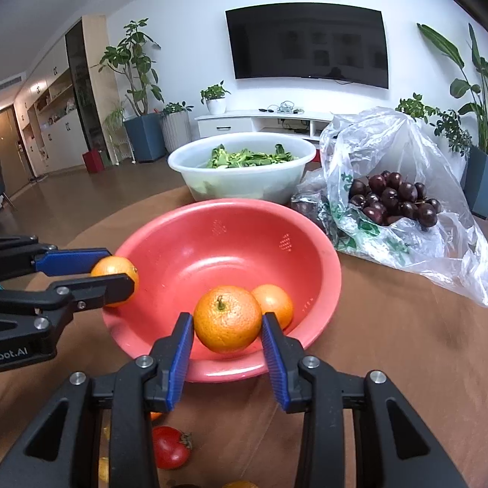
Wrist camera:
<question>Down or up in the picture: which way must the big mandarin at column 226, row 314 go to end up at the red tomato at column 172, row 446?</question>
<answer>down</answer>
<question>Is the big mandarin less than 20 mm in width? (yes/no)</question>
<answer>no</answer>
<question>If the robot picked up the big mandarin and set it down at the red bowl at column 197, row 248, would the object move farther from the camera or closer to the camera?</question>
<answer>farther</answer>
